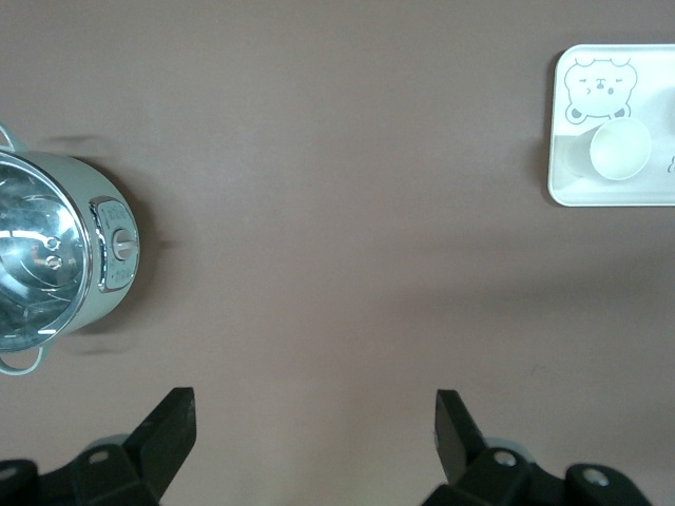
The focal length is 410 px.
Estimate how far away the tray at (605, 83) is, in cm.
56.9
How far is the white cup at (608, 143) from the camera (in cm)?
53.9
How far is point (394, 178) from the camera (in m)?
0.593
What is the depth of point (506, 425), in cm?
65.1
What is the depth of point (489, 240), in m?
0.608
